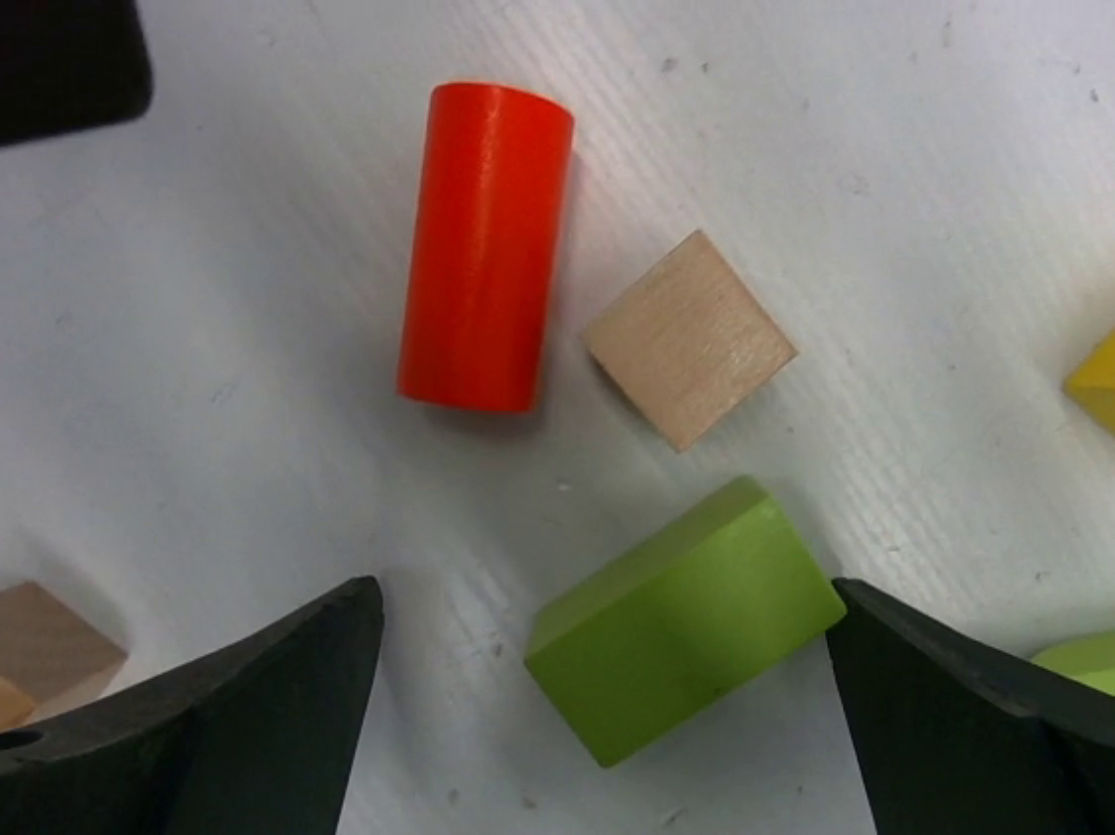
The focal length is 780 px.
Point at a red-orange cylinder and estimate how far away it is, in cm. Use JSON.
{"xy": [487, 244], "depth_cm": 12.5}
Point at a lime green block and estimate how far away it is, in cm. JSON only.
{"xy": [683, 619], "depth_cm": 12.8}
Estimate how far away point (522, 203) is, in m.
0.13
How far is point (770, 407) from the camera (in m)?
0.14
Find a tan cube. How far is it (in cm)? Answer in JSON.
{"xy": [687, 342], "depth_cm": 12.6}
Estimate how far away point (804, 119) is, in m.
0.14
